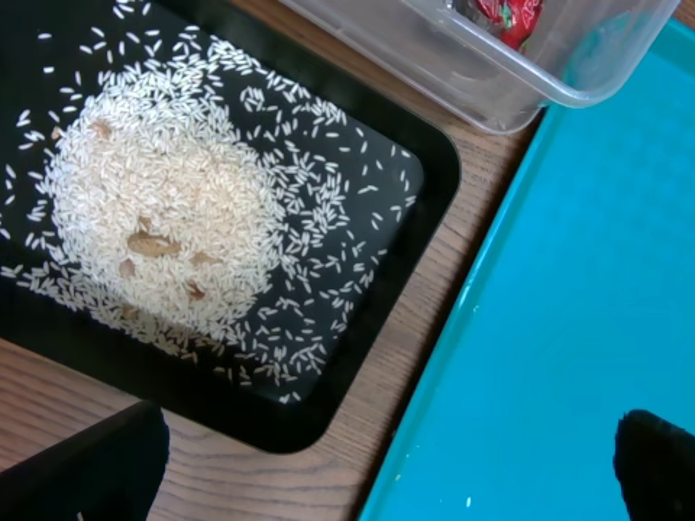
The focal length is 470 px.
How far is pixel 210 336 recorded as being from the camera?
0.273 m

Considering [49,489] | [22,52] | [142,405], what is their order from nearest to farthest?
[49,489] → [142,405] → [22,52]

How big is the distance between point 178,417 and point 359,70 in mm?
223

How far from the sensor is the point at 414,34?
0.826 feet

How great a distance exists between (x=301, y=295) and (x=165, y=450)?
0.174 metres

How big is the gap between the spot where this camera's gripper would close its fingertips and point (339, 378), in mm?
179

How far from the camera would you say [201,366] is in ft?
0.903

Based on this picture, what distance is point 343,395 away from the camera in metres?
0.258

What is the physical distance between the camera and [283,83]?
0.847 ft

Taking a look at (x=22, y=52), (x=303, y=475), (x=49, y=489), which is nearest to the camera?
(x=49, y=489)

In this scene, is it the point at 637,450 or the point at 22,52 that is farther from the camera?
the point at 22,52

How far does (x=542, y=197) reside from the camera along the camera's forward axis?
10.68 inches

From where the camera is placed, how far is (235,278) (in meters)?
0.269

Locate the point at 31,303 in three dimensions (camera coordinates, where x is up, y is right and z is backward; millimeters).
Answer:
(-23, -167, -265)

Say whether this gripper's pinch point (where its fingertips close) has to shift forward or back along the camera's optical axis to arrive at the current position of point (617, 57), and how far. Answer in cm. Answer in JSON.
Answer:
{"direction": "forward", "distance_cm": 7.2}

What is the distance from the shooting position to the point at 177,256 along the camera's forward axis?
265 millimetres

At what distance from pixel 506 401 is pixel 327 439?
113mm

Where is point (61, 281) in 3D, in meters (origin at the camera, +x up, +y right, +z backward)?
(-0.011, -0.152, -0.266)

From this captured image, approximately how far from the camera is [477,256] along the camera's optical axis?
0.266 metres

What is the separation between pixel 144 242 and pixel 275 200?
73 mm

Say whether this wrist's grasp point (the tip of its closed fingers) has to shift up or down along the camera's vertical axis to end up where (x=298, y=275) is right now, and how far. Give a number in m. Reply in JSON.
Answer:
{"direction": "up", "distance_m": 0.025}

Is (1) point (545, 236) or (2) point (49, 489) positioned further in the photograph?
(1) point (545, 236)

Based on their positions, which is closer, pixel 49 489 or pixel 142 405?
pixel 49 489

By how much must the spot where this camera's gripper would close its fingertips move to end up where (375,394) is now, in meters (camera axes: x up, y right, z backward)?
(-0.047, 0.009, -0.190)

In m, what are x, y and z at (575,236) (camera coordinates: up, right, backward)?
(0.015, 0.140, -0.275)

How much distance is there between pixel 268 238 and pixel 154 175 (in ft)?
0.221

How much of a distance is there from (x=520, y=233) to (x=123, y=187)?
223mm
